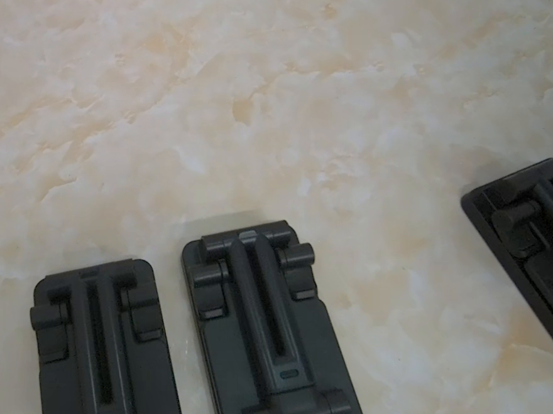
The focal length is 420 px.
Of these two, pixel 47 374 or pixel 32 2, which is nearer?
pixel 47 374

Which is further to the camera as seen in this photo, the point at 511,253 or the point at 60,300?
the point at 511,253

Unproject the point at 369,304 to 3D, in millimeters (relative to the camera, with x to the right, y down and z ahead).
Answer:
(48, 53, 272)

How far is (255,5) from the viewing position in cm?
34.3

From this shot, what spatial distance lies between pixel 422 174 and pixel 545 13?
0.179 metres

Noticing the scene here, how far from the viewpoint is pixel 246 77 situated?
1.029 feet

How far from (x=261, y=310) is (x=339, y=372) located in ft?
0.158

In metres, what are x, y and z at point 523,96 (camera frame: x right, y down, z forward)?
(0.159, -0.071, 0.363)

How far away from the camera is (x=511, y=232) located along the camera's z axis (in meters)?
0.296

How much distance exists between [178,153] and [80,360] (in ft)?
0.458

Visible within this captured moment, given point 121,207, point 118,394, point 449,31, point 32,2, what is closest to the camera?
point 118,394

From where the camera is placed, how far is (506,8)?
1.304 ft

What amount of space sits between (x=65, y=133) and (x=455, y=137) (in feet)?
0.860

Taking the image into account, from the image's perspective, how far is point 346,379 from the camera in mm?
234

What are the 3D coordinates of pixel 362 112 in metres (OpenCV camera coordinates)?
(0.052, -0.060, 0.325)

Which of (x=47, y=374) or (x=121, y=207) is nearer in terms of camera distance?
(x=47, y=374)

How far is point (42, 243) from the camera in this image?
0.227 metres

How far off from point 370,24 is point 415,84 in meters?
0.057

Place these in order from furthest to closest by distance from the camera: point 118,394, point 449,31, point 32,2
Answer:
point 449,31 → point 32,2 → point 118,394

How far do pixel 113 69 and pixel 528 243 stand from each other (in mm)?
274

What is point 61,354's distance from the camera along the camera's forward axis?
0.195 metres

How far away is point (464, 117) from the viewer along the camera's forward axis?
1.128ft

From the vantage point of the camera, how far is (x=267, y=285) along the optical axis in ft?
0.762
